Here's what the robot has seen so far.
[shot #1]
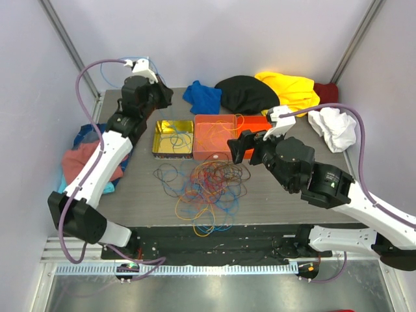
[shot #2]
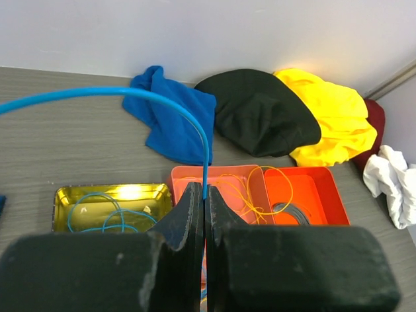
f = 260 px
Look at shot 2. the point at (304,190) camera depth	23.6 inches
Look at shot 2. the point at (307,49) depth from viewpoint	22.6 inches
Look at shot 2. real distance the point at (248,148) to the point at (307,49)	10.5 inches
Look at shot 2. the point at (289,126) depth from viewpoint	23.0 inches
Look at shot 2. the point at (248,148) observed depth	20.7 inches
